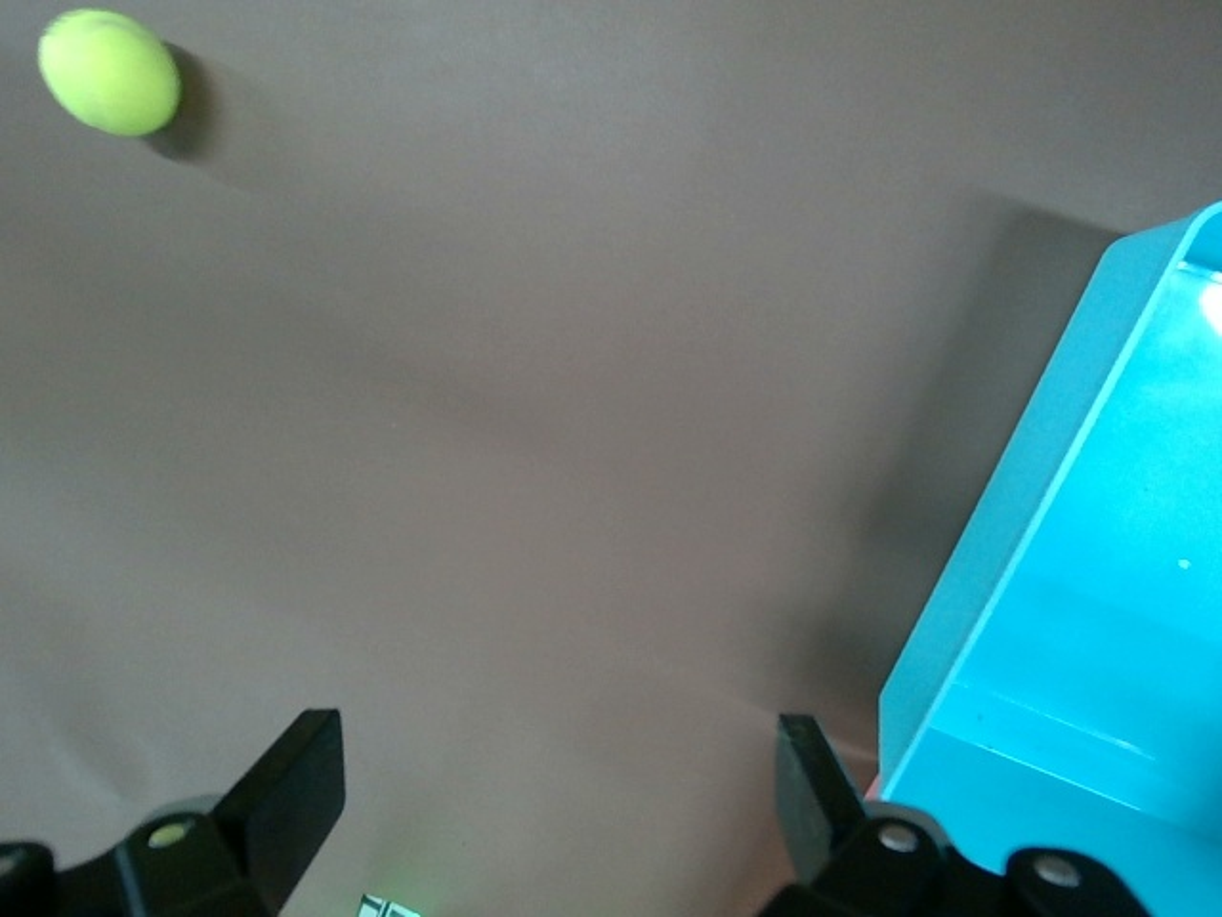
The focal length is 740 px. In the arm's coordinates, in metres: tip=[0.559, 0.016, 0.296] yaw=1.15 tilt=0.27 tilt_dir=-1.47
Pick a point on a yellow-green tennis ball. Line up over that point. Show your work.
Yellow-green tennis ball: at (104, 65)
Spot straight below the gripper: (707, 442)
Gap right in the picture ≈ -0.322 m
Gap up in the picture ≈ 0.211 m
Picture right, in the arm's axes = (cos(yaw), sin(yaw)) = (cos(1.15), sin(1.15)) = (0.408, 0.913)
Picture up, in the arm's axes = (-sin(yaw), cos(yaw)) = (-0.913, 0.408)
Move = gap right × picture right + gap up × picture up = -0.322 × (0.408, 0.913) + 0.211 × (-0.913, 0.408) = (-0.324, -0.208) m
New position = tip + move = (0.559, 0.016) + (-0.324, -0.208) = (0.235, -0.192) m
Distance to move = √((-0.324)² + (-0.208)²) = 0.385 m
Lined up already (within 0.02 m)? 0.385 ≥ 0.02, so no
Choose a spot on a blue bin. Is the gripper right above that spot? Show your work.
Blue bin: at (1051, 707)
Spot straight below the gripper: (707, 442)
Gap right in the picture ≈ 0.209 m
Gap up in the picture ≈ -0.156 m
Picture right, in the arm's axes = (cos(yaw), sin(yaw)) = (cos(1.15), sin(1.15)) = (0.408, 0.913)
Picture up, in the arm's axes = (-sin(yaw), cos(yaw)) = (-0.913, 0.408)
Move = gap right × picture right + gap up × picture up = 0.209 × (0.408, 0.913) + (-0.156) × (-0.913, 0.408) = (0.228, 0.127) m
New position = tip + move = (0.559, 0.016) + (0.228, 0.127) = (0.787, 0.143) m
Distance to move = √(0.228² + 0.127²) = 0.261 m
Lined up (within 0.02 m)? 0.261 ≥ 0.02, so no
